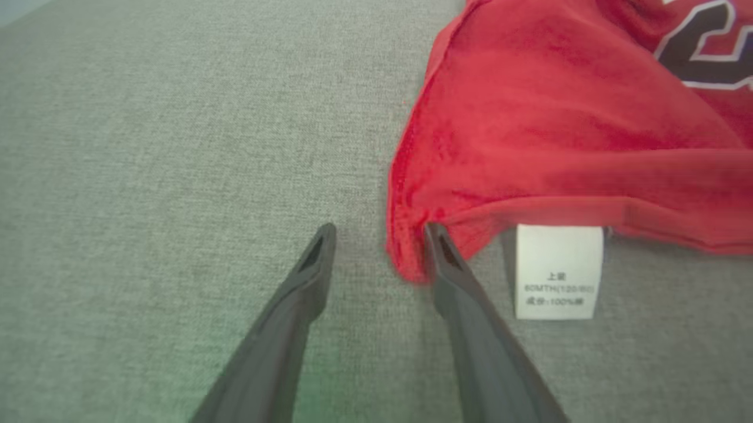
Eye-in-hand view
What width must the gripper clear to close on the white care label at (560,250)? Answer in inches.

I'd put it at 1.2 inches.

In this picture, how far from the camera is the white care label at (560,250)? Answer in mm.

Close to 101 millimetres.

